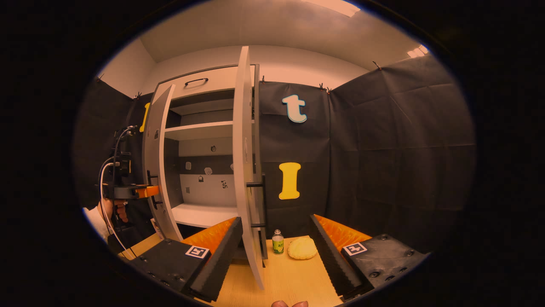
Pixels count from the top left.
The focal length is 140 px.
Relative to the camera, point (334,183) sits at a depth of 109.7 centimetres.
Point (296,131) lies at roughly 110.7 centimetres from the camera.
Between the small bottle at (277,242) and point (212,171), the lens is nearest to the small bottle at (277,242).
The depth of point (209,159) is 78.3 centimetres.
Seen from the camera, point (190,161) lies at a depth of 76.2 centimetres.
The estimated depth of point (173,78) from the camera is 44.5 centimetres.
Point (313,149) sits 113.3 centimetres from the camera.
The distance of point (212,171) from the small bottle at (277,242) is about 62.6 centimetres.
